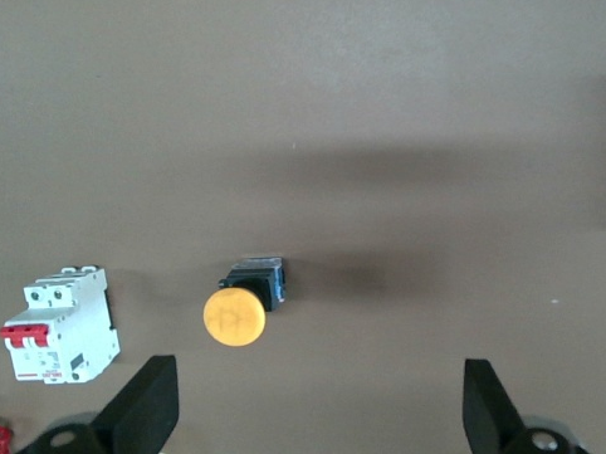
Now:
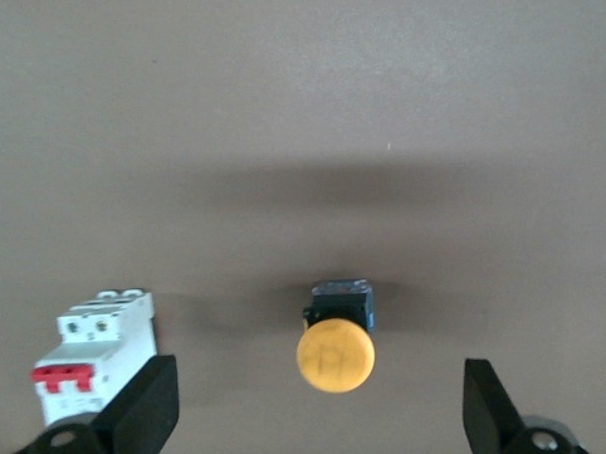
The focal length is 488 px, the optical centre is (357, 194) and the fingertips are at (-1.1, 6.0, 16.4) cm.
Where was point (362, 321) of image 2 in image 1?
[265, 290]
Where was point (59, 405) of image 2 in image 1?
[23, 357]
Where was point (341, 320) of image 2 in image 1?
[239, 288]
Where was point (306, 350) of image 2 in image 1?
[209, 312]
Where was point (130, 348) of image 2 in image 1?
[83, 313]
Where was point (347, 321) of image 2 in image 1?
[243, 289]
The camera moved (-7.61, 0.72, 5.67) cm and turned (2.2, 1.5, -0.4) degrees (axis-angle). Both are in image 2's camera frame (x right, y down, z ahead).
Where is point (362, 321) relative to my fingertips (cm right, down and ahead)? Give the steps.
Same point in image 1: (265, 290)
Lens distortion: small
Corrected for the turn = (265, 290) rotated by (-2.2, -1.5, 0.4) degrees = (250, 309)
Disparity in x = 250 - 362 = -112 px
Pixels from centre = 250 - 357 = -107 px
Depth = (focal length * move right - pixels from centre * move ahead) / disparity = (488 * (-7.61) - (-107) * 5.67) / (-112) = (-3713.68 - (-606.69)) / (-112) = -3106.99 / (-112) = 27.7 cm
Right of the camera = (x - centre x) * depth / focal length = (362 - 357) * 27.7 / 488 = 0.3 cm
Down from the camera = (y - centre y) * depth / focal length = (321 - 194) * 27.7 / 488 = 7.2 cm
From the fingertips = (right, down, depth) - fingertips = (0.3, 7.2, 27.7) - (-1.1, 6.0, 16.4) = (1.4, 1.2, 11.3) cm
Between the fingers? no
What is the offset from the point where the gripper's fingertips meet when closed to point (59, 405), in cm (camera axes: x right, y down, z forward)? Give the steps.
Same point in image 1: (23, 357)
Lens distortion: small
Corrected for the turn = (23, 357) rotated by (-2.2, -1.5, 0.4) degrees = (-2, 379)
Disparity in x = -2 - 59 = -61 px
Pixels from centre = -2 - 357 = -359 px
Depth = (focal length * move right - pixels from centre * move ahead) / disparity = (488 * (-7.61) - (-359) * 5.67) / (-61) = (-3713.68 - (-2035.53)) / (-61) = -1678.15 / (-61) = 27.5 cm
Right of the camera ~ -17.1 cm
Down from the camera ~ 12.0 cm
From the fingertips = (right, down, depth) - fingertips = (-17.1, 12.0, 27.5) - (-1.1, 6.0, 16.4) = (-16.0, 6.0, 11.1) cm
Between the fingers? no
